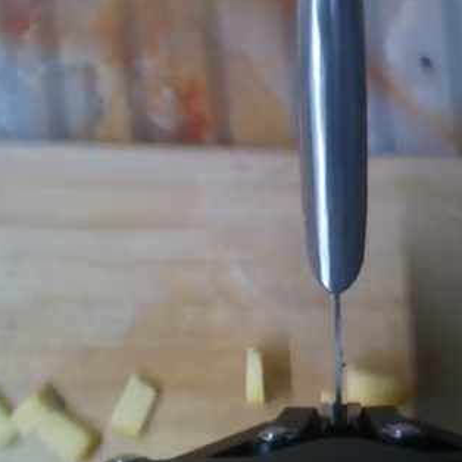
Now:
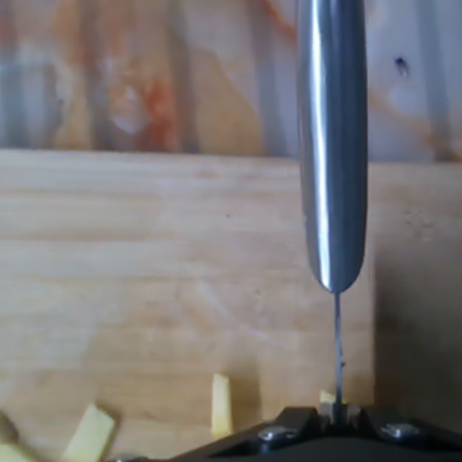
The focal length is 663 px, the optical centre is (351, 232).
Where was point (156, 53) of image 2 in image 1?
[192, 50]
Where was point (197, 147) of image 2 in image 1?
[231, 142]
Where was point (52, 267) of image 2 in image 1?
[96, 252]
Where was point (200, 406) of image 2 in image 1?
[236, 378]
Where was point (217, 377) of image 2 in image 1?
[250, 352]
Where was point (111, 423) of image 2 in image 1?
[152, 394]
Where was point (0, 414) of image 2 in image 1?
[49, 385]
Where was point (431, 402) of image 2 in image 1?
[452, 381]
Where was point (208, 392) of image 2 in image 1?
[242, 365]
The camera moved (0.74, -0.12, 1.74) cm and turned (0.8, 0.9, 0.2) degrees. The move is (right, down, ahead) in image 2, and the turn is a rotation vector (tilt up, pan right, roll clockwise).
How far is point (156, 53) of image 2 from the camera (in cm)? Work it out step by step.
Match in image 1: (192, 50)
Lens distortion: small
Without the rotation = (192, 50) rotated by (-0.8, -0.9, -0.2) degrees = (181, 60)
Disparity in x = 181 − 156 = 25 px
Pixels from centre = 181 − 351 = -170 px
Depth = (focal length × move right − pixels from centre × move ahead) / disparity = (663 × 0.74 − (-170) × 1.74) / 25 = (490.62 − (-295.8)) / 25 = 786.42 / 25 = 31.5 cm
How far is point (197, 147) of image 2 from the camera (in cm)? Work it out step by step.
Match in image 1: (231, 142)
Lens distortion: small
Without the rotation = (231, 142) rotated by (-0.8, -0.9, -0.2) degrees = (220, 152)
Disparity in x = 220 − 197 = 23 px
Pixels from centre = 220 − 351 = -131 px
Depth = (focal length × move right − pixels from centre × move ahead) / disparity = (663 × 0.74 − (-131) × 1.74) / 23 = (490.62 − (-227.94)) / 23 = 718.56 / 23 = 31.2 cm
